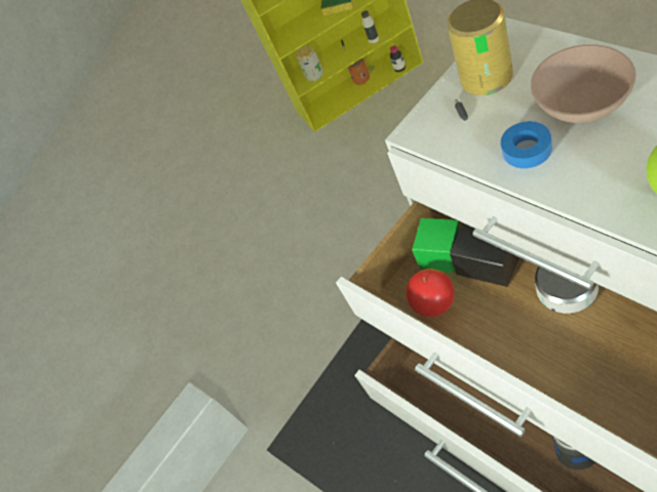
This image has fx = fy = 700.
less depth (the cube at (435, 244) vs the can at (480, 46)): can
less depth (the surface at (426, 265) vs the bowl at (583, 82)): bowl at (583, 82)
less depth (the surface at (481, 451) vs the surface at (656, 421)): surface at (656, 421)
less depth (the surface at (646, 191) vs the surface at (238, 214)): surface at (646, 191)
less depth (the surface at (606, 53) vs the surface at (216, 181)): surface at (606, 53)
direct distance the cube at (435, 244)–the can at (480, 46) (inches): 11.6
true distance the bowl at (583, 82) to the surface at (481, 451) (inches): 21.3
